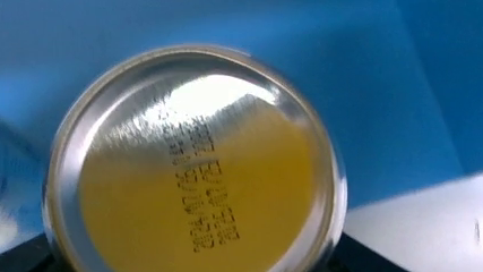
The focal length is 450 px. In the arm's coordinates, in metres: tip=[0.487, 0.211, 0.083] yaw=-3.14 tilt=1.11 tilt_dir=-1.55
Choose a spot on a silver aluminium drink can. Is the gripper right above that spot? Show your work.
Silver aluminium drink can: at (195, 189)
Going straight down, the gripper lands at: (203, 191)
Error right in the image ~ 0.004 m
Error up in the image ~ -0.006 m
Image right, in the arm's axes = (cos(yaw), sin(yaw)) = (cos(-3.14), sin(-3.14)) = (-1.000, -0.002)
Image up, in the arm's axes = (-sin(yaw), cos(yaw)) = (0.002, -1.000)
Move = error right * image right + error up * image up = 0.004 * (-1.000, -0.002) + (-0.006) * (0.002, -1.000) = (-0.004, 0.006) m
Goal = tip + move = (0.487, 0.211) + (-0.004, 0.006) = (0.483, 0.217) m
Distance to move = sqrt((-0.004)**2 + 0.006**2) = 0.007 m
Lined up (within 0.02 m)? 0.007 < 0.02, so yes
